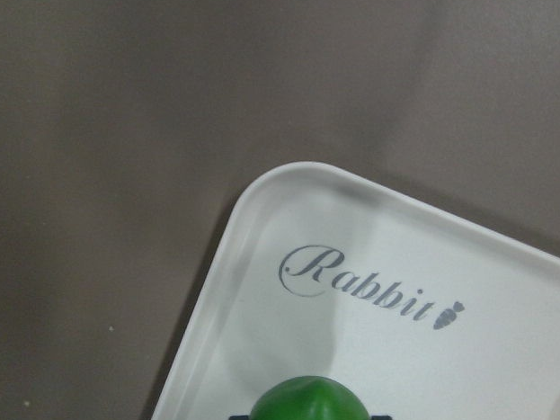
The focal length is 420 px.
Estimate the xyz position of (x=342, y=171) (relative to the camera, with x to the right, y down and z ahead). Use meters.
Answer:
(0.027, -0.017, 0.182)

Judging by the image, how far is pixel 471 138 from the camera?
7.48 inches

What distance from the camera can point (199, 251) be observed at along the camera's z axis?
0.202 metres

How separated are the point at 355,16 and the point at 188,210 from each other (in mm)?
116

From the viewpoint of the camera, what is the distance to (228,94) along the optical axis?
19.1cm

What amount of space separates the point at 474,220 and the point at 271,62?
119 mm

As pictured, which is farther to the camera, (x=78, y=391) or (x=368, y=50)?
(x=78, y=391)

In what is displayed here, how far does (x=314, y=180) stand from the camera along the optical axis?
0.625 ft

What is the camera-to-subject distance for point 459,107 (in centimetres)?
18.8

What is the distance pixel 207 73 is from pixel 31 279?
133 mm

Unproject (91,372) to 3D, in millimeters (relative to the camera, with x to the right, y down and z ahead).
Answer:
(-96, 83, 213)

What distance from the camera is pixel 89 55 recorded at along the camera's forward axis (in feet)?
0.624

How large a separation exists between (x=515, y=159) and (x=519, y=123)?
1.6 cm

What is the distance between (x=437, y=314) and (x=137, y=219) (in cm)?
15.1

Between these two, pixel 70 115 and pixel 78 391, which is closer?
pixel 70 115

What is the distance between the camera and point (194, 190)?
0.648ft

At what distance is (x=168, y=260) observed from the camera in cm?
20.3

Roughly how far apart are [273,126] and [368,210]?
59mm

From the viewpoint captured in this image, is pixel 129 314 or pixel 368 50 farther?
pixel 129 314

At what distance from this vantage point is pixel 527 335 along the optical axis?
20.1cm

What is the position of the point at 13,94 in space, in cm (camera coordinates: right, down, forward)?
(-12.3, -5.3, 19.4)
